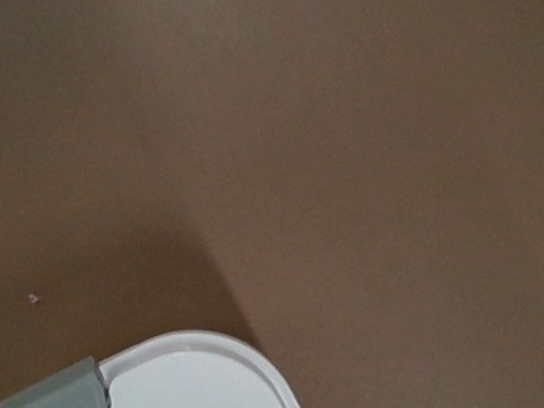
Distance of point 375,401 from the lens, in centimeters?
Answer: 46.2 centimeters
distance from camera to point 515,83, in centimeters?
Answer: 46.9 centimeters
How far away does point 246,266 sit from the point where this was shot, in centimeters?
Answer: 45.9 centimeters
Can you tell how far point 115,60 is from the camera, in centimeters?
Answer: 45.6 centimeters
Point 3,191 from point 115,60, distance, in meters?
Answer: 0.131 meters
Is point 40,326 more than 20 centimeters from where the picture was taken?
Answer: yep
